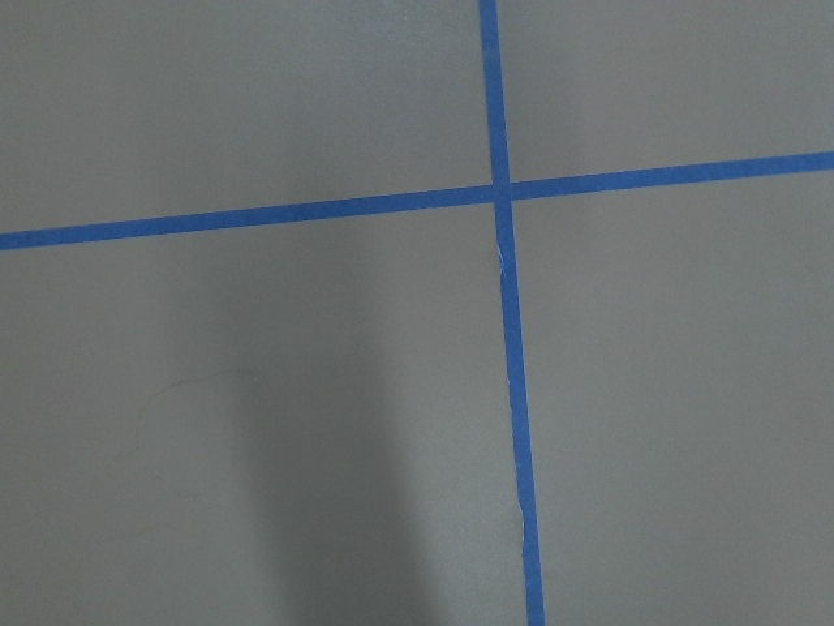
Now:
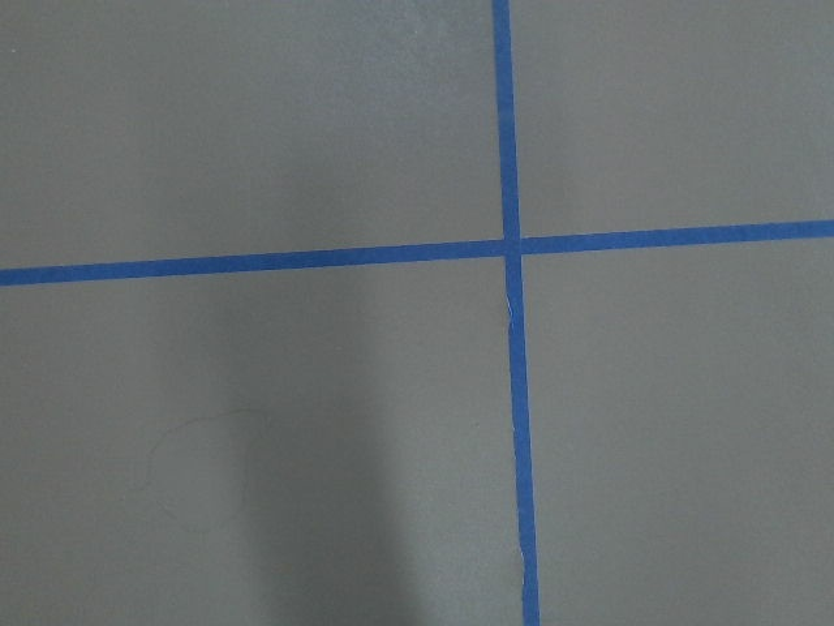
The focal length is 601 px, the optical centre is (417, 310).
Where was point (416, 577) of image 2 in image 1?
[413, 535]
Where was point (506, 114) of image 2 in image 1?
[491, 52]
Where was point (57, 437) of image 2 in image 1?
[48, 403]
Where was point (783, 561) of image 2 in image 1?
[796, 512]
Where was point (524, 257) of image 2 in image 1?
[514, 202]
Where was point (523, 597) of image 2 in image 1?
[523, 554]
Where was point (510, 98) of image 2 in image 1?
[495, 35]
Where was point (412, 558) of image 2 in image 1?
[409, 517]
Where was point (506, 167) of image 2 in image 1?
[493, 108]
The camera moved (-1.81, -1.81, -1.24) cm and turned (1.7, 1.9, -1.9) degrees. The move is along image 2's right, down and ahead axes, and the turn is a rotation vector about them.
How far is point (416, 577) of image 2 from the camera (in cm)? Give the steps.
In image 1: (413, 535)
Lens distortion: small
Corrected for the turn = (413, 535) rotated by (-1.7, -1.9, 1.9) degrees = (385, 555)
Parallax in x = 385 − 416 = -31 px
Pixels from centre = 385 − 417 = -32 px
Depth = (focal length × move right − pixels from centre × move ahead) / parallax = (601 × (-1.81) − (-32) × (-1.24)) / (-31) = (-1087.81 − 39.68) / (-31) = -1127.49 / (-31) = 36.4 cm
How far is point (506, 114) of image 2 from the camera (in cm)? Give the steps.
In image 1: (491, 52)
Lens distortion: small
Corrected for the turn = (491, 52) rotated by (-1.7, -1.9, 1.9) degrees = (478, 76)
Parallax in y = 76 − 114 = -38 px
Pixels from centre = 76 − 310 = -234 px
Depth = (focal length × move down − pixels from centre × move ahead) / parallax = (601 × (-1.81) − (-234) × (-1.24)) / (-38) = (-1087.81 − 290.16) / (-38) = -1377.97 / (-38) = 36.3 cm
